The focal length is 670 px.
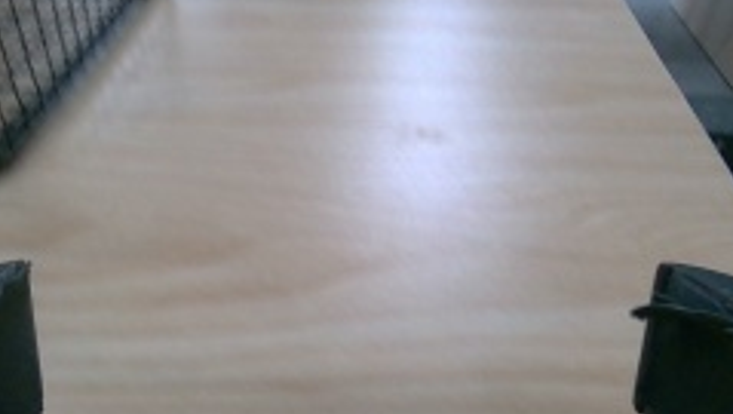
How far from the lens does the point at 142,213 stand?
0.196m

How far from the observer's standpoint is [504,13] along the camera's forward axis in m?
0.328

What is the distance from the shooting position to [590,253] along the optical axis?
19.3 cm

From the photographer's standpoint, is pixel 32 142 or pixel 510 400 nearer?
pixel 510 400

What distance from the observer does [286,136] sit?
234 mm

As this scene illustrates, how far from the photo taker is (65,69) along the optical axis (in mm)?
252

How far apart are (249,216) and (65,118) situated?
9.4cm

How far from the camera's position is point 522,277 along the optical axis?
0.184m

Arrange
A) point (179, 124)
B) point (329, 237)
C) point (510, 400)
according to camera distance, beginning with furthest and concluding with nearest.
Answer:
point (179, 124)
point (329, 237)
point (510, 400)

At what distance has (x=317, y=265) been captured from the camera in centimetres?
18.2

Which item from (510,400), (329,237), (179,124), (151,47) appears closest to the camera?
(510,400)

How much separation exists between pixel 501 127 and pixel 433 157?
32mm

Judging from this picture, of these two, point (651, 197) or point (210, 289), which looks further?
point (651, 197)

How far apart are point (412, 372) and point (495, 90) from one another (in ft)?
0.471

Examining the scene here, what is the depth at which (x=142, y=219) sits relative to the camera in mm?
194

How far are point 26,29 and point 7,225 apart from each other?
0.500 ft

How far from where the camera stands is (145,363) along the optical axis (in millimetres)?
151

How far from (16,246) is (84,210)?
0.023 metres

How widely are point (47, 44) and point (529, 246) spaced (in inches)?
8.77

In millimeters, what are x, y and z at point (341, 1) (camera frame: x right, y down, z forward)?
(-13, -101, 337)

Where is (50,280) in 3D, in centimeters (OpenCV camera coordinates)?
(-8.5, 2.0, 17.0)

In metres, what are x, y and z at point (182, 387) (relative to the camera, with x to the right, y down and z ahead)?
(-0.042, 0.041, 0.146)

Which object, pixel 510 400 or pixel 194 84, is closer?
pixel 510 400
